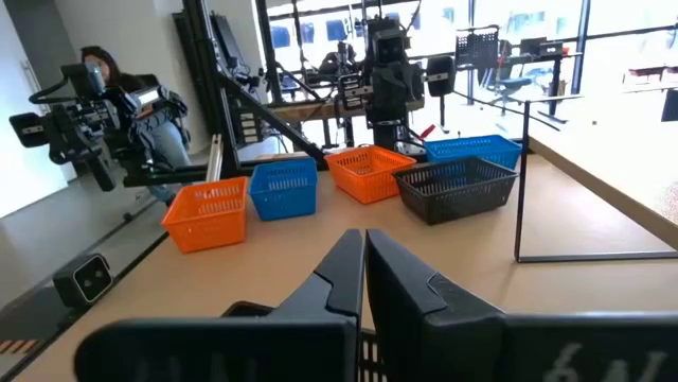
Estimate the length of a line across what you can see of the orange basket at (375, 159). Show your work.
Real size ≈ 14.9 cm
Edge pixels: (335, 182), (414, 163)
Size in pixels = √((414 − 335)² + (182 − 163)²) = 81 px
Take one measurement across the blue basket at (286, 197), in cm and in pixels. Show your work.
Real size ≈ 10.4 cm
Edge pixels: (249, 195), (316, 185)
Size in pixels = √((316 − 249)² + (195 − 185)²) = 68 px
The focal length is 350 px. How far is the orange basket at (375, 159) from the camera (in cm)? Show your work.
Depth = focal length × real size ÷ size in pixels = 350 × 14.9 ÷ 81 = 64.4 cm
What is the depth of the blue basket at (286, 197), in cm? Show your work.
Depth = focal length × real size ÷ size in pixels = 350 × 10.4 ÷ 68 = 53.5 cm
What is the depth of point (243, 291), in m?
0.401
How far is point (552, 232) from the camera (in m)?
0.437
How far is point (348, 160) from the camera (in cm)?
68.8
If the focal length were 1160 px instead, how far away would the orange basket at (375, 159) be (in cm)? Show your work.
Depth = focal length × real size ÷ size in pixels = 1160 × 14.9 ÷ 81 = 213.4 cm
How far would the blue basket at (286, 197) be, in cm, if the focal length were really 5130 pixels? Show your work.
Depth = focal length × real size ÷ size in pixels = 5130 × 10.4 ÷ 68 = 784.6 cm
